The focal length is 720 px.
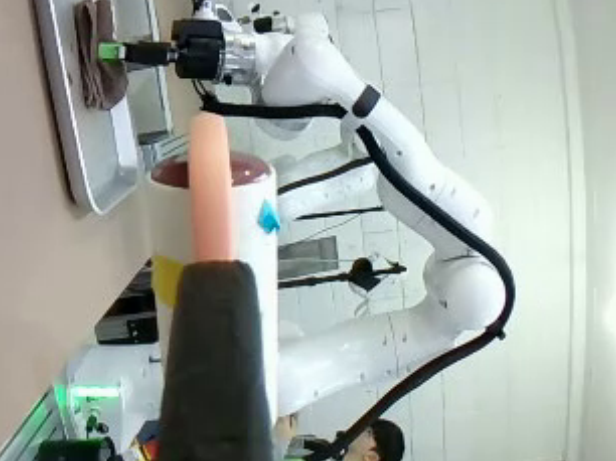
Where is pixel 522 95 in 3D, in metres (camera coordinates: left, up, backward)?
(-1.264, 0.809, -4.134)

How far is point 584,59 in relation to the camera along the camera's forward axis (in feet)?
12.373

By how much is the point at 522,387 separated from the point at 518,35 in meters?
2.191

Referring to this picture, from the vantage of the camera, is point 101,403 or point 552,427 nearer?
point 101,403

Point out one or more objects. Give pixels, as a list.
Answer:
- thin pinkish strip (206, 170)

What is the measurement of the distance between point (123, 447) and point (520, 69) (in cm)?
359.1

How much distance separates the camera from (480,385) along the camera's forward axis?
4.521 meters

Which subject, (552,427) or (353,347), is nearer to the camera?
(353,347)

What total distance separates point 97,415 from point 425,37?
348.2 centimetres

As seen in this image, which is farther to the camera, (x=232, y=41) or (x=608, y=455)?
(x=608, y=455)

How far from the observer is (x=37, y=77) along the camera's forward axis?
789mm

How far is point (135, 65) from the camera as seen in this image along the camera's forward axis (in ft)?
3.278

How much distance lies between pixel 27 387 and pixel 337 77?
580mm

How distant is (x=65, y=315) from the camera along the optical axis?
2.626ft

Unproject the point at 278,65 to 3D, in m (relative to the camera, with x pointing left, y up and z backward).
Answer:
(0.037, 0.232, -1.002)

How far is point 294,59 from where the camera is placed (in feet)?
3.241

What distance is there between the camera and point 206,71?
1000mm

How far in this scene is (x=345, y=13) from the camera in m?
4.099
